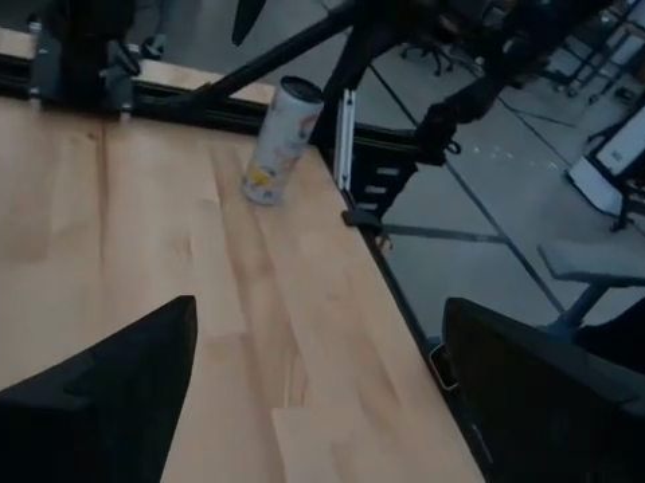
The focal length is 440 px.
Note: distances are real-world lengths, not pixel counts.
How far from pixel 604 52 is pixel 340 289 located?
6051 mm

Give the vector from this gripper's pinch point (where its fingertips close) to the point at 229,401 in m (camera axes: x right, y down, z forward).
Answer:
(-0.083, 0.118, 0.258)

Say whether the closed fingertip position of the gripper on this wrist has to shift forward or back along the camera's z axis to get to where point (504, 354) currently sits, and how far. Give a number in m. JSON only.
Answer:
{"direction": "back", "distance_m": 0.023}

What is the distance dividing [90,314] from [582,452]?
389 millimetres

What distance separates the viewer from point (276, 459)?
0.350 metres

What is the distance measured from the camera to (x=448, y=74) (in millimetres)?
4581

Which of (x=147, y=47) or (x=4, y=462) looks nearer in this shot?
(x=4, y=462)

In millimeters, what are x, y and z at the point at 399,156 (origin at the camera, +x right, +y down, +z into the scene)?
(143, -160, 831)

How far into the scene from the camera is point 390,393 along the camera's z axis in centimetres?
44.6

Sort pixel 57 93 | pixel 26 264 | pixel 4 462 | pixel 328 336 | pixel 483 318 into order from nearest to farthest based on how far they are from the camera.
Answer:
1. pixel 4 462
2. pixel 483 318
3. pixel 26 264
4. pixel 328 336
5. pixel 57 93

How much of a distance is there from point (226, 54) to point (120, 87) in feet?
8.320

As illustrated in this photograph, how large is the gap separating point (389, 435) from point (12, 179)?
18.28 inches

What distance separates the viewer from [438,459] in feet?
1.360

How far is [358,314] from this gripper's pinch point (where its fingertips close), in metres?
0.403

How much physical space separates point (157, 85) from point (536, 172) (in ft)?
11.585

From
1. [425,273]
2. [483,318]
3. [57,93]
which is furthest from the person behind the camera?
[425,273]

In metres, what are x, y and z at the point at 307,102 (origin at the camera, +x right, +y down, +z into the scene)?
(-0.018, -0.153, 0.480)

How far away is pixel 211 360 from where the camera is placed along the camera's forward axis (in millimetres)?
388

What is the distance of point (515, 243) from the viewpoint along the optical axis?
2.590 metres

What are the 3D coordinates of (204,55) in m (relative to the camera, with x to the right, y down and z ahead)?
(-0.755, -1.191, 2.738)

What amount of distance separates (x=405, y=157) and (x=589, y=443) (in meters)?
0.801

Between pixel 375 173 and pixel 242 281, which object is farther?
pixel 375 173

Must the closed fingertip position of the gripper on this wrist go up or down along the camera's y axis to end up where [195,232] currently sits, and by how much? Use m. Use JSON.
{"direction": "up", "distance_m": 0.030}

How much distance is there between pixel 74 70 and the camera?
531mm

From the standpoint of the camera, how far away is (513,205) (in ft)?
9.672

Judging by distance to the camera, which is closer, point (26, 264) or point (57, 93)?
point (26, 264)

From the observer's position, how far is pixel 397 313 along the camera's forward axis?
533 millimetres
